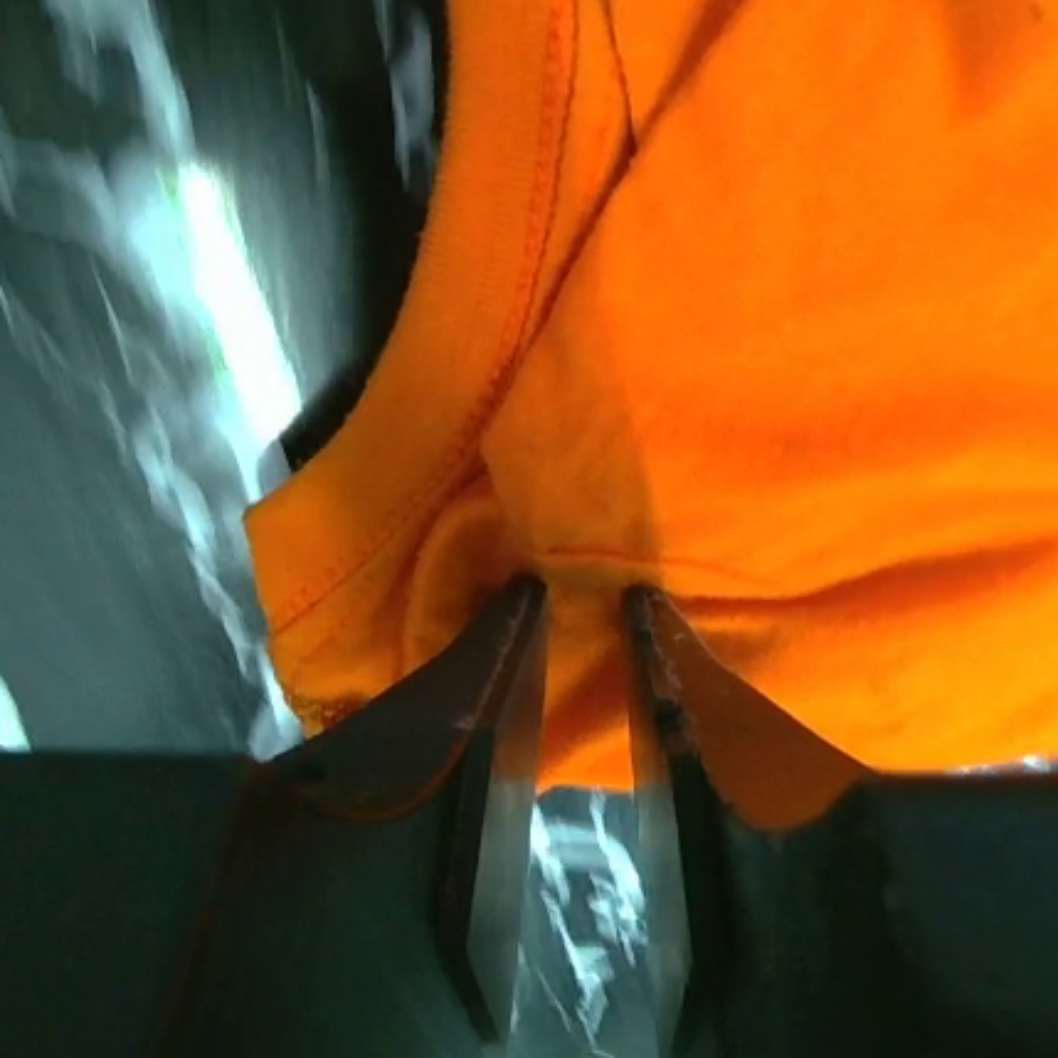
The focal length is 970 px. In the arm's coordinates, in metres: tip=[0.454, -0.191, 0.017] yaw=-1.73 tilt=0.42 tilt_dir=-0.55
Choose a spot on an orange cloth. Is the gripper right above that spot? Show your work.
Orange cloth: at (893, 294)
Spot straight below the gripper: (580, 602)
Gap right in the image ≈ 0.040 m
Gap up in the image ≈ 0.050 m
Image right, in the arm's axes = (cos(yaw), sin(yaw)) = (cos(-1.73), sin(-1.73)) = (-0.159, -0.987)
Image up, in the arm's axes = (-sin(yaw), cos(yaw)) = (0.987, -0.159)
Move = gap right × image right + gap up × image up = 0.040 × (-0.159, -0.987) + 0.050 × (0.987, -0.159) = (0.043, -0.047) m
Goal = tip + move = (0.454, -0.191) + (0.043, -0.047) = (0.497, -0.238) m
Distance to move = √(0.043² + (-0.047)²) = 0.064 m
Lined up (within 0.02 m)? 0.064 ≥ 0.02, so no
